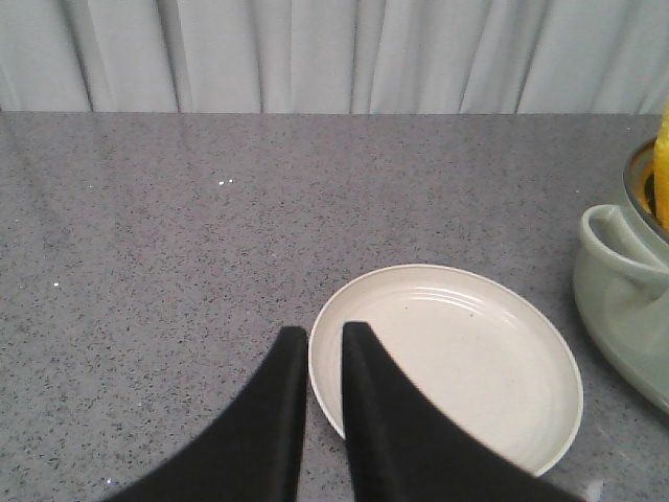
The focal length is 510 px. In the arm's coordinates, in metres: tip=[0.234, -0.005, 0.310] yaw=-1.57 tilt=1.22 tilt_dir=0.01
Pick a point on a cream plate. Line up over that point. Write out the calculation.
Cream plate: at (482, 352)
Spot straight below the gripper: below the picture
Error right in the picture ≈ 0.133 m
Error up in the picture ≈ 0.171 m
Picture right, in the arm's axes = (cos(yaw), sin(yaw)) = (cos(-1.57), sin(-1.57)) = (0.001, -1.000)
Picture up, in the arm's axes = (-sin(yaw), cos(yaw)) = (1.000, 0.001)
Move = error right * picture right + error up * picture up = 0.133 * (0.001, -1.000) + 0.171 * (1.000, 0.001) = (0.171, -0.133) m
Target = tip + move = (0.234, -0.005) + (0.171, -0.133) = (0.405, -0.138) m
Distance to move = sqrt(0.171^2 + (-0.133)^2) = 0.217 m
Lined up before moving (within 0.02 m)? 0.217 >= 0.02, so no
